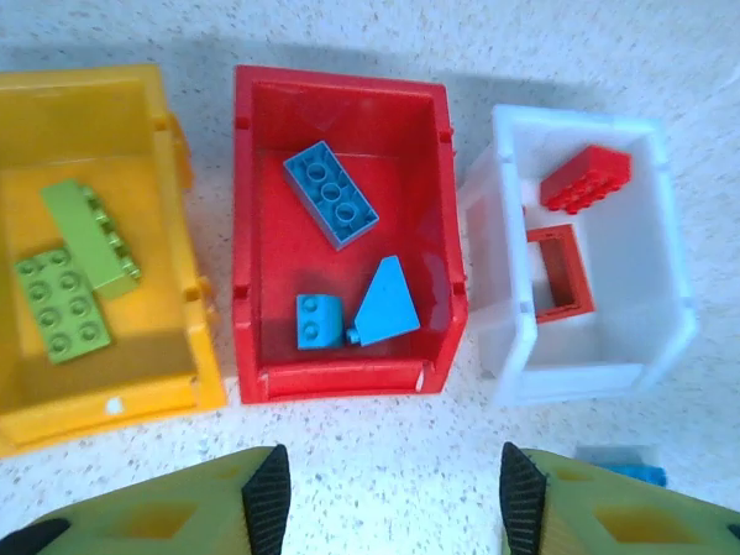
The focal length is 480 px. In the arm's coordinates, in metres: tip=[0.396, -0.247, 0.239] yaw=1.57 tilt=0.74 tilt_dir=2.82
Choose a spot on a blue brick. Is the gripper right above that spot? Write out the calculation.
Blue brick: pixel (319, 312)
Where the gripper would land: (299, 424)
Gap right in the image ≈ 0.007 m
Gap up in the image ≈ 0.067 m
Image right, in the arm's axes = (cos(yaw), sin(yaw)) = (cos(1.57), sin(1.57)) = (0.001, 1.000)
Image up, in the arm's axes = (-sin(yaw), cos(yaw)) = (-1.000, 0.001)
Move = gap right × image right + gap up × image up = 0.007 × (0.001, 1.000) + 0.067 × (-1.000, 0.001) = (-0.067, 0.007) m
Goal = tip + move = (0.396, -0.247) + (-0.067, 0.007) = (0.329, -0.240) m
Distance to move = √((-0.067)² + 0.007²) = 0.067 m
Lined up (within 0.02 m)? 0.067 ≥ 0.02, so no
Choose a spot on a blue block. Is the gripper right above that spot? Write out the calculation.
Blue block: pixel (327, 192)
Where the gripper would land: (299, 424)
Gap right in the image ≈ 0.011 m
Gap up in the image ≈ 0.149 m
Image right, in the arm's axes = (cos(yaw), sin(yaw)) = (cos(1.57), sin(1.57)) = (0.001, 1.000)
Image up, in the arm's axes = (-sin(yaw), cos(yaw)) = (-1.000, 0.001)
Move = gap right × image right + gap up × image up = 0.011 × (0.001, 1.000) + 0.149 × (-1.000, 0.001) = (-0.149, 0.011) m
Goal = tip + move = (0.396, -0.247) + (-0.149, 0.011) = (0.247, -0.236) m
Distance to move = √((-0.149)² + 0.011²) = 0.149 m
Lined up (within 0.02 m)? 0.149 ≥ 0.02, so no
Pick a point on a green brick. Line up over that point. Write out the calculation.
Green brick: pixel (58, 293)
Where the gripper would land: (299, 424)
Gap right in the image ≈ -0.141 m
Gap up in the image ≈ 0.073 m
Image right, in the arm's axes = (cos(yaw), sin(yaw)) = (cos(1.57), sin(1.57)) = (0.001, 1.000)
Image up, in the arm's axes = (-sin(yaw), cos(yaw)) = (-1.000, 0.001)
Move = gap right × image right + gap up × image up = -0.141 × (0.001, 1.000) + 0.073 × (-1.000, 0.001) = (-0.073, -0.141) m
Goal = tip + move = (0.396, -0.247) + (-0.073, -0.141) = (0.323, -0.388) m
Distance to move = √((-0.073)² + (-0.141)²) = 0.159 m
Lined up already (within 0.02 m)? 0.159 ≥ 0.02, so no
